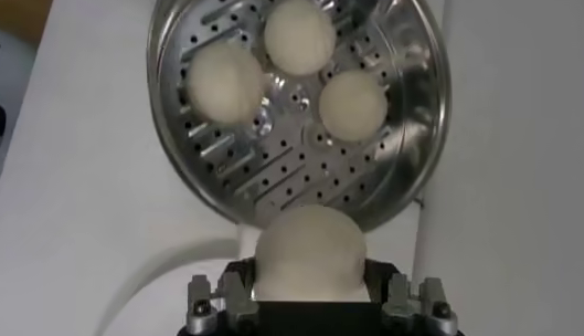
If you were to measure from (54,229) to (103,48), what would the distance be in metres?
0.247

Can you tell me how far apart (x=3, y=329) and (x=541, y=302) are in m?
0.614

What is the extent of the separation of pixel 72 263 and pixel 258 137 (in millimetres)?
289

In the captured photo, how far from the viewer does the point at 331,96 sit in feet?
1.286

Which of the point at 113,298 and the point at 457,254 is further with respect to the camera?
the point at 457,254

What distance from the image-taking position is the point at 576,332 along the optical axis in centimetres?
35.3

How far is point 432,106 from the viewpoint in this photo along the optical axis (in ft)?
1.278

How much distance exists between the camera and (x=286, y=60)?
0.379 meters

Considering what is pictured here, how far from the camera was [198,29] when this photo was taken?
37.3 centimetres

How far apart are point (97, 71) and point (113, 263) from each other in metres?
0.255

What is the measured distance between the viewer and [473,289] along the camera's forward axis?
495 mm

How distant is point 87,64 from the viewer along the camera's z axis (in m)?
0.492

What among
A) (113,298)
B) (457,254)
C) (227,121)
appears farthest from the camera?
(457,254)

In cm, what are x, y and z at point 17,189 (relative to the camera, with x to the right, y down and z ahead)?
(-33.7, 2.6, 44.4)

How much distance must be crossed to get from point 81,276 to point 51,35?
0.315 meters

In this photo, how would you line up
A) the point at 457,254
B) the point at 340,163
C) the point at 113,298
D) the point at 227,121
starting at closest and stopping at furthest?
the point at 227,121, the point at 340,163, the point at 113,298, the point at 457,254

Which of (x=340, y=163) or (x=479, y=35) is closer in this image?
(x=340, y=163)

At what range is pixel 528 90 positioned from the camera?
1.548ft

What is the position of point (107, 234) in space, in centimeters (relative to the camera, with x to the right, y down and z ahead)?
(-23.7, 8.6, 46.5)

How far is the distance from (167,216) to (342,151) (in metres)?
0.250

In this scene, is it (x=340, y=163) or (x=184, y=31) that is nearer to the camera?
(x=184, y=31)

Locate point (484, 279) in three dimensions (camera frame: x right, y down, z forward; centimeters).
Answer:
(25.7, 14.8, 48.0)

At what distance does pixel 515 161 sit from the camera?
0.472m
